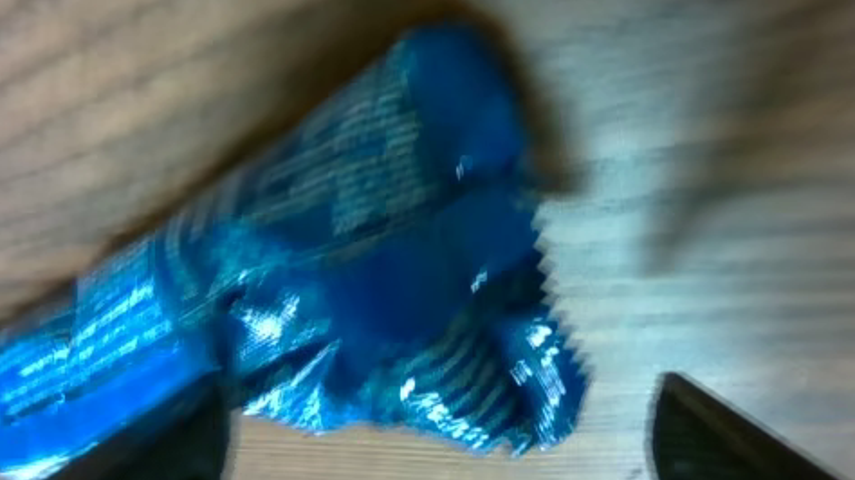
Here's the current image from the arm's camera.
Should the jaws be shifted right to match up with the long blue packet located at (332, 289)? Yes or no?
no
